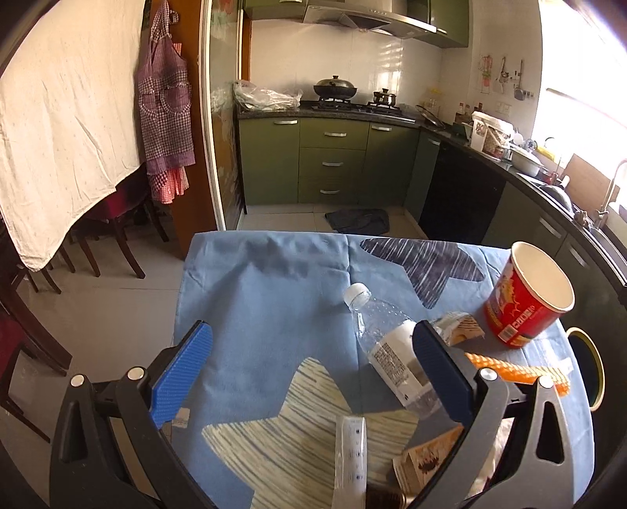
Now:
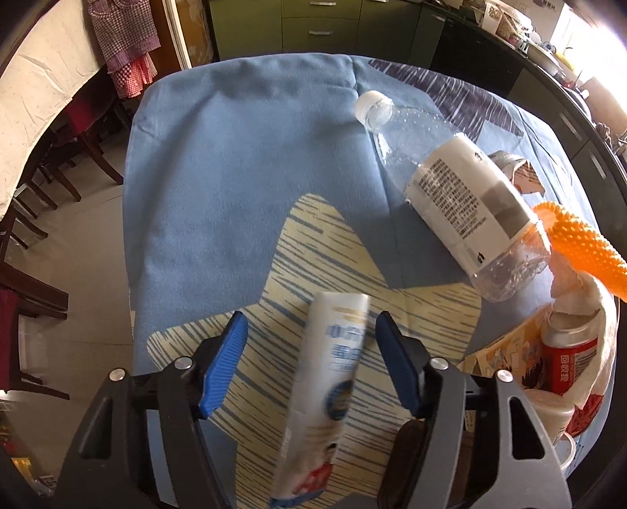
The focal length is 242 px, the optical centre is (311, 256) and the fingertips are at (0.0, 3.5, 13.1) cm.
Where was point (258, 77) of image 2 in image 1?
[280, 256]
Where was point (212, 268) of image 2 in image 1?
[250, 395]
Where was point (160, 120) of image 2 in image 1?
[207, 274]
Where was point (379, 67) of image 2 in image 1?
[367, 248]
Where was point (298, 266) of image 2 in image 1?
[301, 399]
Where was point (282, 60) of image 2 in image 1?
[298, 242]
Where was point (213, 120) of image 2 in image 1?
[249, 289]
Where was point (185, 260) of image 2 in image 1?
[232, 387]
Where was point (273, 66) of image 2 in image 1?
[291, 248]
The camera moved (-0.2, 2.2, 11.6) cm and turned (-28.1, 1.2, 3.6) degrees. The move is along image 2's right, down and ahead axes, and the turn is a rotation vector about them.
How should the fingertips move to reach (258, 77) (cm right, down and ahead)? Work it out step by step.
Same point in image 1: (280, 256)
Lens distortion: too large to triangulate
Depth: about 19.5 cm
Right of the camera: about -5.4 cm
Down from the camera: about -18.6 cm
Offset = (right, down, depth) - fingertips = (-5.4, -18.6, 19.5) - (0.0, 3.5, 13.1) = (-5.4, -22.1, 6.4) cm
Would the fingertips close on that exact spot? no
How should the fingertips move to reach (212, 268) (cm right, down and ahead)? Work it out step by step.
Same point in image 1: (250, 395)
Lens distortion: large, but it mostly cancels out here
With the camera's turn undone = (250, 395) rotated by (28.1, -1.2, -3.6) degrees = (257, 267)
Parallax in x = 257 - 212 = 45 px
Pixels from centre = 257 - 311 = -54 px
Depth = (focal length * move right - pixels from centre * move ahead) / parallax = (242 * (-0.2) - (-54) * 11.6) / 45 = (-48.4 - (-626.4)) / 45 = 578 / 45 = 12.8 cm
Right of the camera: about -5.6 cm
Down from the camera: about 0.7 cm
Offset = (right, down, depth) - fingertips = (-5.6, 0.7, 12.8) - (0.0, 3.5, 13.1) = (-5.6, -2.8, -0.3) cm
Would the fingertips close on that exact spot? no
